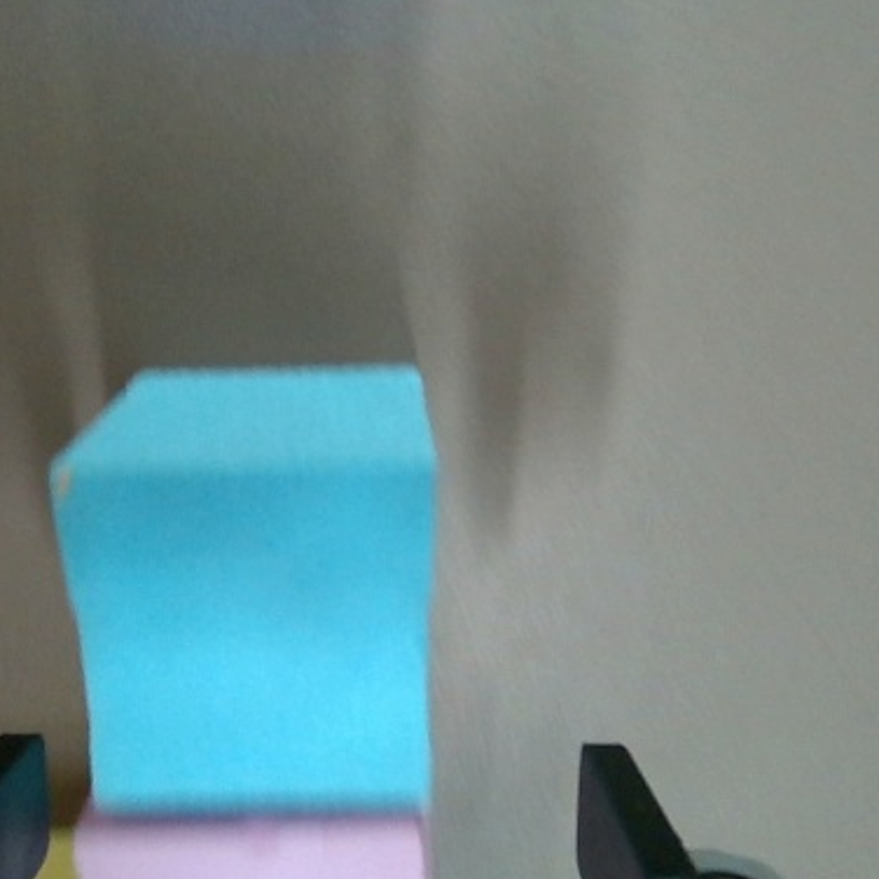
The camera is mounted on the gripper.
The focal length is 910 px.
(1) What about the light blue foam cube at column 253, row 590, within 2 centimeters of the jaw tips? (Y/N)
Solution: N
